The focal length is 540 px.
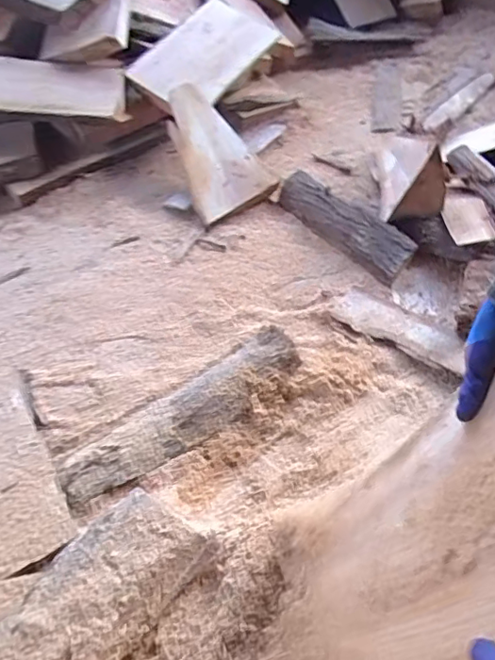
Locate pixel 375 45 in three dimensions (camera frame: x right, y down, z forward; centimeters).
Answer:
(56.5, -121.8, 225.9)

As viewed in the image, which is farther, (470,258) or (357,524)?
(470,258)

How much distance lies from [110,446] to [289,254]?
2.257 ft

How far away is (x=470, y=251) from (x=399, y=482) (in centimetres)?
76.9

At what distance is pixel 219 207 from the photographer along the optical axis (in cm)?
162.4

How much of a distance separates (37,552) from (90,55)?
1596mm

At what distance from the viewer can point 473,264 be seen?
1181 mm

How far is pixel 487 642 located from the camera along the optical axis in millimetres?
385

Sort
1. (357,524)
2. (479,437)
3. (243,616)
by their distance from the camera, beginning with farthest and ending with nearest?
(243,616) > (357,524) > (479,437)

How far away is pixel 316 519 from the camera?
2.710 feet

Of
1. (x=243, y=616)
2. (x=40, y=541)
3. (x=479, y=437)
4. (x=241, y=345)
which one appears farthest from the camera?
(x=241, y=345)

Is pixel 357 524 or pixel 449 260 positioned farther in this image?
pixel 449 260

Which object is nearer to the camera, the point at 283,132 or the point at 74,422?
the point at 74,422

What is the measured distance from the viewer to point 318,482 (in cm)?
99.1

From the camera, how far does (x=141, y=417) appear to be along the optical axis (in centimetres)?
116.9

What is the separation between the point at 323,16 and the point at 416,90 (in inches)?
28.90

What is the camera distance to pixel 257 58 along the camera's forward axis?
198.4cm

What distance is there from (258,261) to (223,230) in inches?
7.02

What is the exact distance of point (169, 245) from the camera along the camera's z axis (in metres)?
1.605

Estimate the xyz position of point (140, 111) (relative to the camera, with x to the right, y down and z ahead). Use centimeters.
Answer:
(-33.1, -72.7, 191.0)

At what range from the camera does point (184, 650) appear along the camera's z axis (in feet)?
2.744

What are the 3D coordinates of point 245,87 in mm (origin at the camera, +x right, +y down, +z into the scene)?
(16, -895, 2038)

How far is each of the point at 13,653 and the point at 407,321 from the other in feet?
3.035
